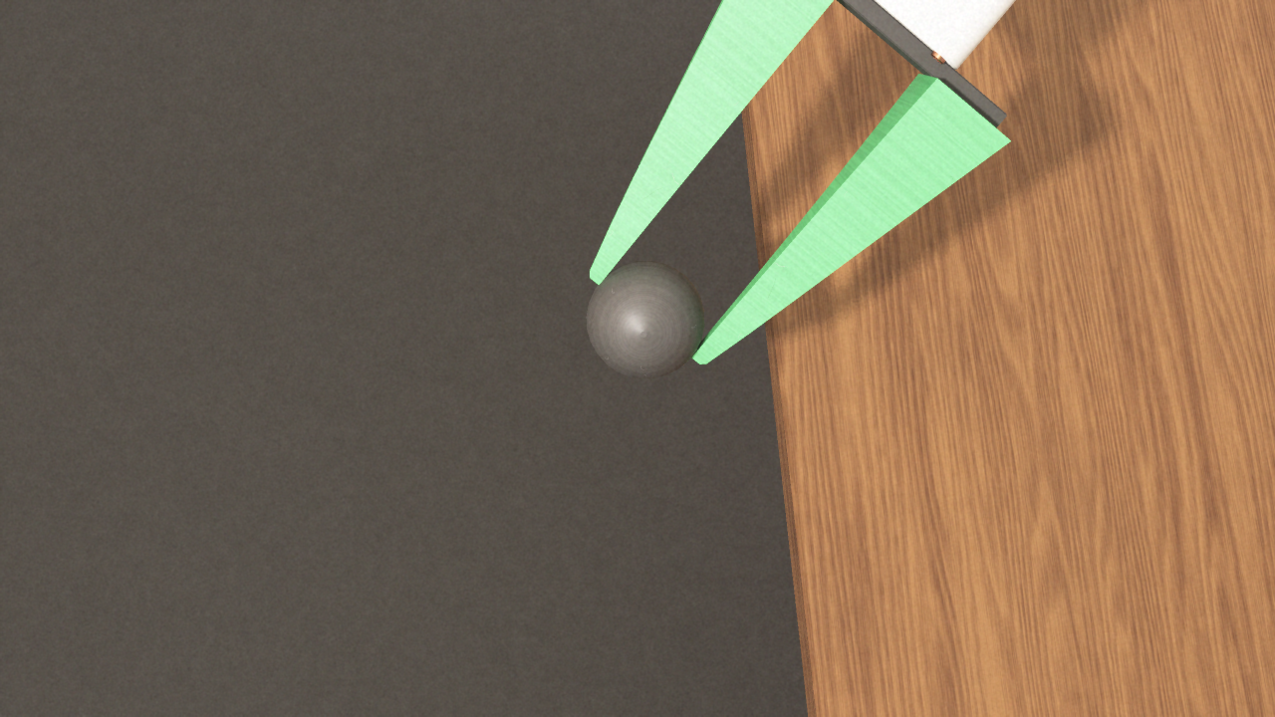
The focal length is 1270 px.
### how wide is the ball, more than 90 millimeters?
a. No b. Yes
a.

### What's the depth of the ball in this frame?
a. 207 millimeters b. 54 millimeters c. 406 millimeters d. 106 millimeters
c.

